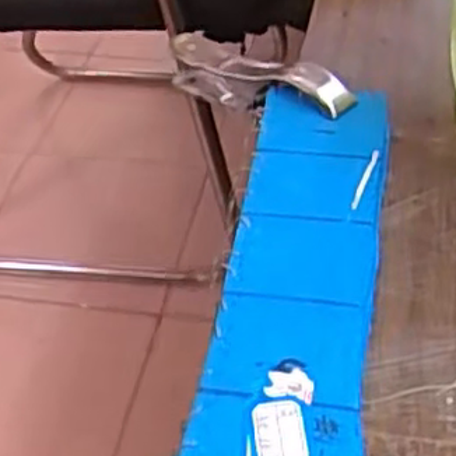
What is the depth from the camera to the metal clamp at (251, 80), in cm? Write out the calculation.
Edges: (172, 55), (355, 104)
Real size across the line of sight ≈ 9.5 cm
Size in the image = √((355 − 172)² + (104 − 55)²) = 189 px
Focal length ≈ 890 px
Distance = focal length × real size / size in the image = 890 × 9.5 / 189 = 44.7 cm
